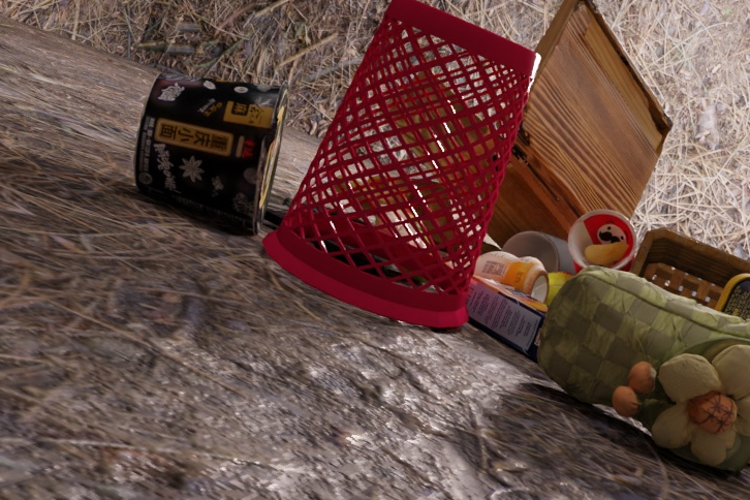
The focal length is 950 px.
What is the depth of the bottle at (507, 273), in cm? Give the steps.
Opposite edges: (476, 260), (550, 288)
Physical size: about 7.9 cm
Size in pixels = sqrt((550 - 476)^2 + (288 - 260)^2) = 79 px
Depth = focal length * physical size / size in pixels = 950 * 7.9 / 79 = 95.0 cm
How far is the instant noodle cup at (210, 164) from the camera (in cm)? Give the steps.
Opposite edges: (260, 84), (233, 227)
Physical size: about 12.8 cm
Size in pixels = sqrt((260 - 233)^2 + (227 - 84)^2) = 146 px
Depth = focal length * physical size / size in pixels = 950 * 12.8 / 146 = 83.3 cm
